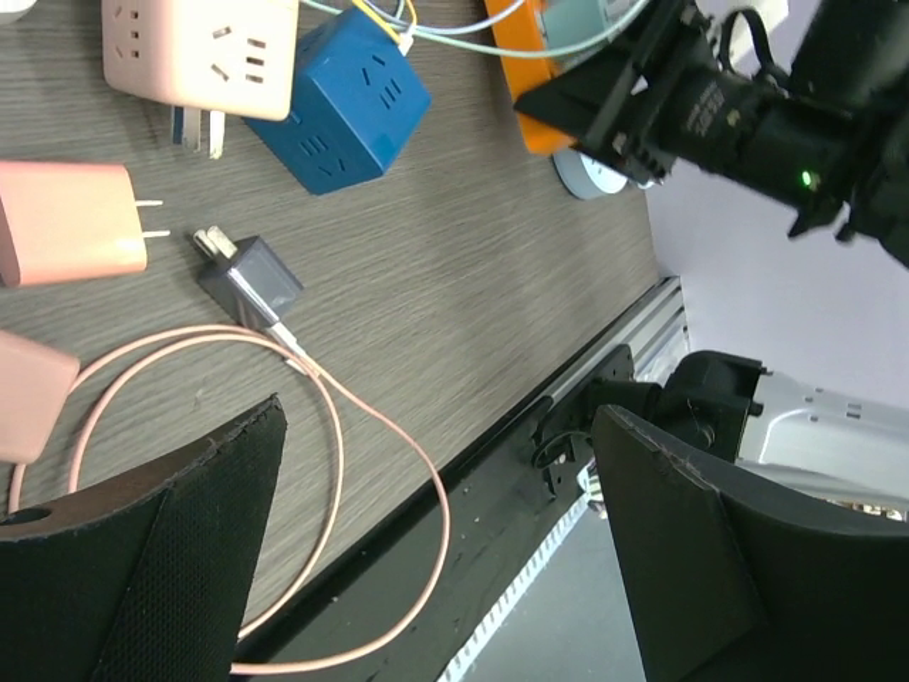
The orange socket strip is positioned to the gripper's right.
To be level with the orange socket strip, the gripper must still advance 338 mm.
